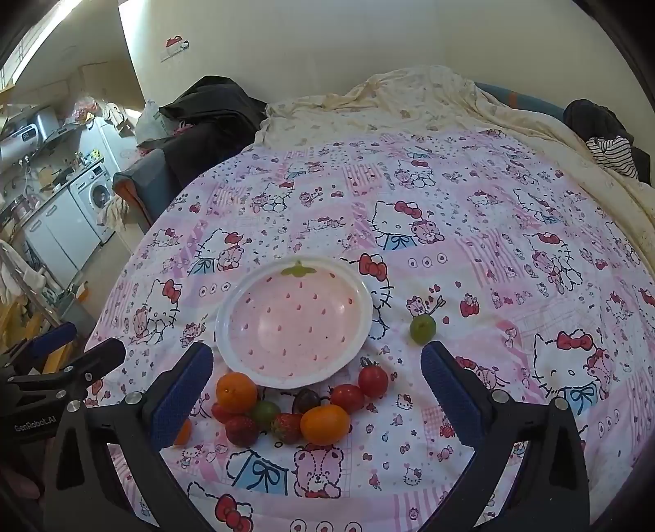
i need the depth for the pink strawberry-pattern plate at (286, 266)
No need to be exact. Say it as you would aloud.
thirty-seven centimetres

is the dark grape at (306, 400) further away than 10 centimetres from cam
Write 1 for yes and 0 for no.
1

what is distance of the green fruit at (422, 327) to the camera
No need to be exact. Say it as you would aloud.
twenty-five centimetres

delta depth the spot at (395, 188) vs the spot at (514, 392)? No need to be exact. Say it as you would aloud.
thirty-one centimetres

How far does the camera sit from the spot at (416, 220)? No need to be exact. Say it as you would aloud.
thirty-nine centimetres

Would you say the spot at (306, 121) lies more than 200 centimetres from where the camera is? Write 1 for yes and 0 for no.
0

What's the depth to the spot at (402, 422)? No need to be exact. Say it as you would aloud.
twenty centimetres

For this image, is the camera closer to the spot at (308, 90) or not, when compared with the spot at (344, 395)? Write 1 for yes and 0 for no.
0

